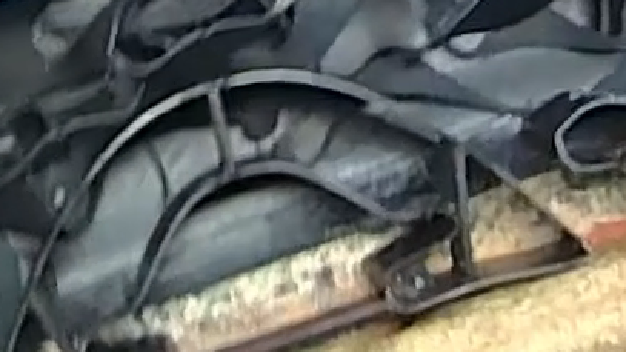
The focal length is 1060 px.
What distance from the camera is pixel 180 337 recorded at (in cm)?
46.2

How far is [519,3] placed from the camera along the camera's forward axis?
47.6cm

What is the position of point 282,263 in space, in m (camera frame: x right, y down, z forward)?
(-0.014, 0.039, 0.470)

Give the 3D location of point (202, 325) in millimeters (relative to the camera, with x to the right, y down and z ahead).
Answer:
(-49, 66, 464)

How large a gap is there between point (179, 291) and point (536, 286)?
0.16m

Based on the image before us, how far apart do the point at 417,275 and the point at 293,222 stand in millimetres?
59

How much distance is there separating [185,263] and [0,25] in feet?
0.43

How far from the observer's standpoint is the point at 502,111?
1.602ft

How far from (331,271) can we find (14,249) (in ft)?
0.46

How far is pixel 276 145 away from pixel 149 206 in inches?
2.44

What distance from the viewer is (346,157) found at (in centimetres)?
47.5

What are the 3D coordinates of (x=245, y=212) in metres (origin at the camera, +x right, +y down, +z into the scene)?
(-0.030, 0.016, 0.468)

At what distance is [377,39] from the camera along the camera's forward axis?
1.469 feet

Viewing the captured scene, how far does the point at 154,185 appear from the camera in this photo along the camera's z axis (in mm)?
460

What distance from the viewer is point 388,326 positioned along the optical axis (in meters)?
0.47

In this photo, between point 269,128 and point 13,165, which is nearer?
point 13,165

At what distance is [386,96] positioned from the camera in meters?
0.46

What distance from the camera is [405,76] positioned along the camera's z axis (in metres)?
0.47

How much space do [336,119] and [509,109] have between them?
0.08 metres

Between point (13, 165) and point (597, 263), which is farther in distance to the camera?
point (597, 263)
